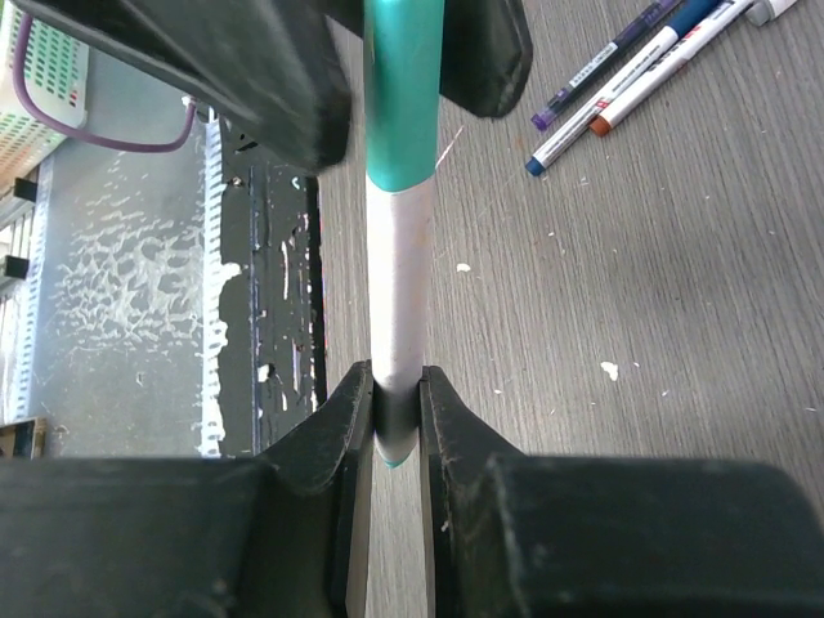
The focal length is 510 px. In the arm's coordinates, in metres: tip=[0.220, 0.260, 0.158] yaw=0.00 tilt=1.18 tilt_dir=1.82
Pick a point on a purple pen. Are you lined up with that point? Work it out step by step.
Purple pen: pixel (619, 50)
Going straight down, the gripper lands at: (539, 403)
Error right in the image: about 0.060 m
Error up in the image: about 0.189 m
Image right, in the arm's axes = (cos(yaw), sin(yaw)) = (cos(0.00), sin(0.00)) = (1.000, 0.000)
Image up, in the arm's axes = (-sin(yaw), cos(yaw)) = (0.000, 1.000)
Move = error right * image right + error up * image up = 0.060 * (1.000, 0.000) + 0.189 * (0.000, 1.000) = (0.060, 0.189) m
Target = tip + move = (0.220, 0.260) + (0.060, 0.189) = (0.280, 0.449) m
Length of the move = sqrt(0.060^2 + 0.189^2) = 0.198 m
Lined up (within 0.02 m)? 0.198 >= 0.02, so no
